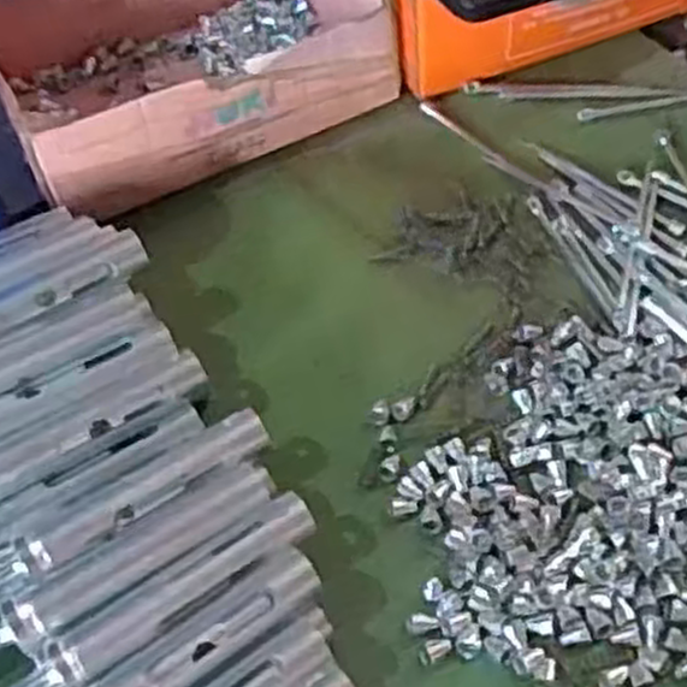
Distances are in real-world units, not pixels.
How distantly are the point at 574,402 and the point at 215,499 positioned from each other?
0.443ft

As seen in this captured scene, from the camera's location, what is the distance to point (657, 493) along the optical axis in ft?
1.063

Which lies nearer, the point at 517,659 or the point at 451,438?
the point at 517,659

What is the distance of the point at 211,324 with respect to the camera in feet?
1.308

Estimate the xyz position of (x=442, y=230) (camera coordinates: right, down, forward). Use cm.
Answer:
(4.3, -4.9, 41.2)

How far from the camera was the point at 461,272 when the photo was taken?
15.69 inches

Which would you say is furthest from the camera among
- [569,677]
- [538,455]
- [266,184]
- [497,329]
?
[266,184]

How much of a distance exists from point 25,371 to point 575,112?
0.893ft

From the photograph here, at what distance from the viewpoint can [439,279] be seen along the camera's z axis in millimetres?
398

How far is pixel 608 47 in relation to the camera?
0.480 m

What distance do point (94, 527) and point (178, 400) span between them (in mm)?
58

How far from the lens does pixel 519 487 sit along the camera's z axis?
1.094 ft

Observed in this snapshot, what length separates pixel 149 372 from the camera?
35.3cm

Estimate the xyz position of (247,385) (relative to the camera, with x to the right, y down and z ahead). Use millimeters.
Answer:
(-37, 16, 375)

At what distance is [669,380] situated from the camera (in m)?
0.351

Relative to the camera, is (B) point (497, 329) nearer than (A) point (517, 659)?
No

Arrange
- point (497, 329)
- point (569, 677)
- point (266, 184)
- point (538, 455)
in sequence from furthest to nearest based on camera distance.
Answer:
point (266, 184) → point (497, 329) → point (538, 455) → point (569, 677)

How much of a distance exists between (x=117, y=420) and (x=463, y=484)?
125mm

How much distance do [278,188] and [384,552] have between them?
18.7 cm

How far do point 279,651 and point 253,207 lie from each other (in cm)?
21.5

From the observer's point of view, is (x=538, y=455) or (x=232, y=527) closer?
(x=232, y=527)

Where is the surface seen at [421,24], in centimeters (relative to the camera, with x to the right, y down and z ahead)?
(3.6, -14.5, 43.5)

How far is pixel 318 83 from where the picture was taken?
44.4cm
